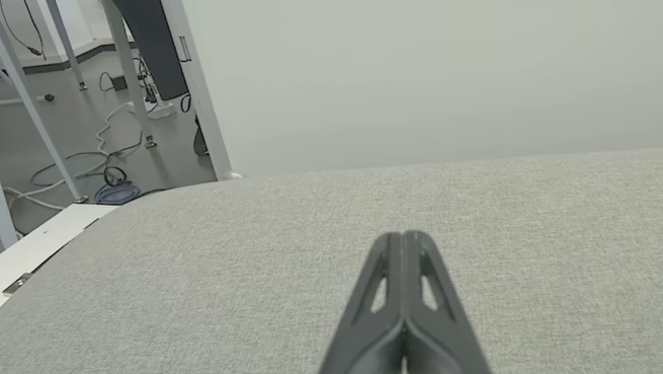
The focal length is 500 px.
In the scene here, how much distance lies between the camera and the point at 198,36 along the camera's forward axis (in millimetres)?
720

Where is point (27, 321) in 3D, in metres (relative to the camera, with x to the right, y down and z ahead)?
(-0.223, 0.100, 0.379)

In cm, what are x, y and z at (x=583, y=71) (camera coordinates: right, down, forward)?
(33.8, -15.6, 63.5)

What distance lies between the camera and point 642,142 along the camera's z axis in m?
0.665

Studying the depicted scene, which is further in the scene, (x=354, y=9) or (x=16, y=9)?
(x=16, y=9)

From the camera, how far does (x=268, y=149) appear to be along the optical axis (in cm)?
79.6

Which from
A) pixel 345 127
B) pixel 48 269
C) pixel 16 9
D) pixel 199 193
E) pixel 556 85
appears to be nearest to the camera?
pixel 48 269

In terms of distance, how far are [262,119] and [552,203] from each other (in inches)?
19.62

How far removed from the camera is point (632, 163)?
416 mm

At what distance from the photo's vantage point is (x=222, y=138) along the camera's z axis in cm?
80.5

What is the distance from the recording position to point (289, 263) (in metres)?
0.363

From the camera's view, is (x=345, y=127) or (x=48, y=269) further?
(x=345, y=127)

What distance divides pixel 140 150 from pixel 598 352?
171.7 centimetres

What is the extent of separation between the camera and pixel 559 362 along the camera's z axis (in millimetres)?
241

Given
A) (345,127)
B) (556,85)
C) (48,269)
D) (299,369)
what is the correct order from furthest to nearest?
(345,127) > (556,85) > (48,269) > (299,369)

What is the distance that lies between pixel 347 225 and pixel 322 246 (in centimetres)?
3.1

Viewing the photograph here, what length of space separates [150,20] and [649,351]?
1.480 metres

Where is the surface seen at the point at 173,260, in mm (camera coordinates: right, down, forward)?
(-123, 58, 400)

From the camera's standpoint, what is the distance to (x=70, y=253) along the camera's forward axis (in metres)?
0.468

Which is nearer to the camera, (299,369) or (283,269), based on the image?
(299,369)

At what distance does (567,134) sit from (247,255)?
51.8 centimetres

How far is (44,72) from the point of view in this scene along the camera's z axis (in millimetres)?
2829

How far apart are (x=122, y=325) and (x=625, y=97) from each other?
65.6 centimetres
